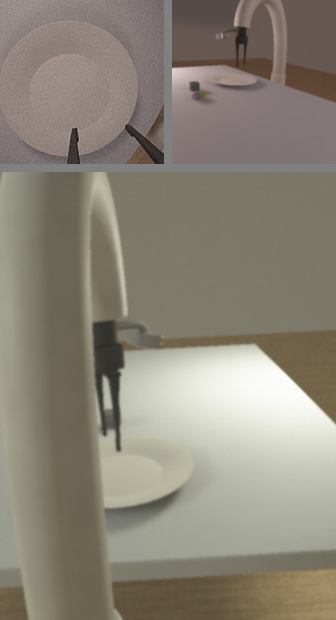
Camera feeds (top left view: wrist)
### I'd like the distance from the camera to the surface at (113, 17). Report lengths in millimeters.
205

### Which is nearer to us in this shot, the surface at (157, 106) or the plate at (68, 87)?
plate at (68, 87)

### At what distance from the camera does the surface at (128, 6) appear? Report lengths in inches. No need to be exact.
8

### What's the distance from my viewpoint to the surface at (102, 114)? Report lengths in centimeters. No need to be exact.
23

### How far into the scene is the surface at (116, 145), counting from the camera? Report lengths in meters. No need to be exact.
0.25

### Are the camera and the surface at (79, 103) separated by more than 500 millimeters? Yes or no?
No

